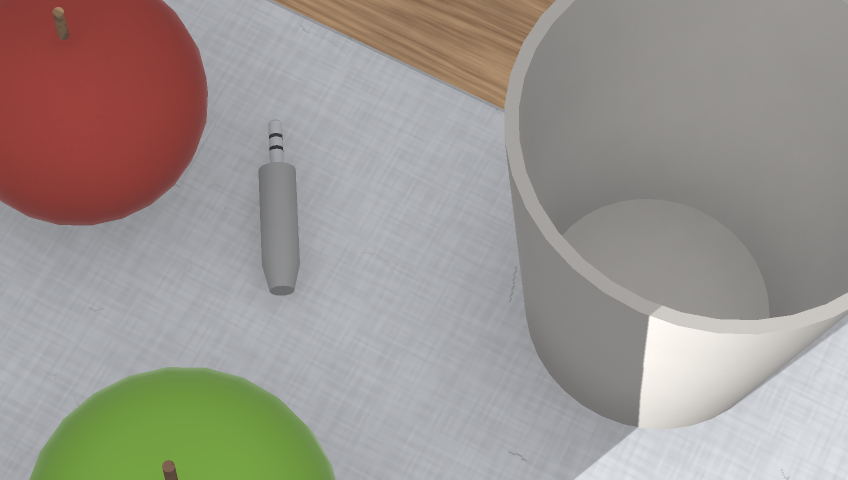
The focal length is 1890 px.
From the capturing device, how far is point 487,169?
19.21 inches

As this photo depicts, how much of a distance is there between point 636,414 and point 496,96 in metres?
0.785

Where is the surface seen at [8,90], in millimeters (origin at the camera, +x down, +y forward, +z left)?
(-34, 430, 94)

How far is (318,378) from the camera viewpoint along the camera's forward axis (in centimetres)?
46.1

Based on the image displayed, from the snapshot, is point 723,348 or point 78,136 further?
point 78,136

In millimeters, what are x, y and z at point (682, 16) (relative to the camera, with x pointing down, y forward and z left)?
(-50, 423, -58)

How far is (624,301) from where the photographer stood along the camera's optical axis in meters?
0.371

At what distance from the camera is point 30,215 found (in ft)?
1.487

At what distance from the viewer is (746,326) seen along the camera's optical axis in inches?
14.56

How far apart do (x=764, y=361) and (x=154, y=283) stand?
157 mm

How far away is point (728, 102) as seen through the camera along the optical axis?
0.445m

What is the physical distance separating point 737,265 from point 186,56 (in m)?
0.146

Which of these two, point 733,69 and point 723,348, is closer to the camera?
point 723,348

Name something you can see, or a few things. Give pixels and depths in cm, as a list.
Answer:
- cup (679, 196): 48.0 cm

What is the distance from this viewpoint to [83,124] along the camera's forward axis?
1.410 ft

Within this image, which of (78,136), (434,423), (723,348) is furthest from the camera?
(434,423)

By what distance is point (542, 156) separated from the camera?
0.432 m

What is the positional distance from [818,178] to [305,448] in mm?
136
